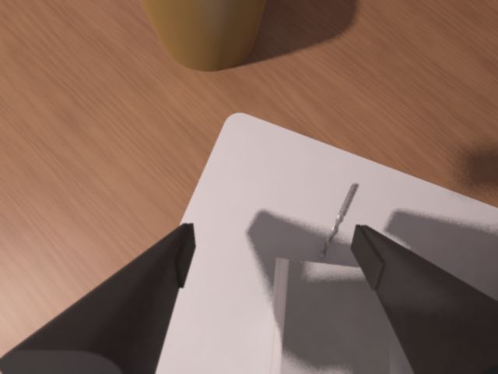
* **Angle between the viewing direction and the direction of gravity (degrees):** 14°
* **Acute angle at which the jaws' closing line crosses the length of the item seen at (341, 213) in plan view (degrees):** 62°
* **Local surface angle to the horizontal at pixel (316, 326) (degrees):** 0°
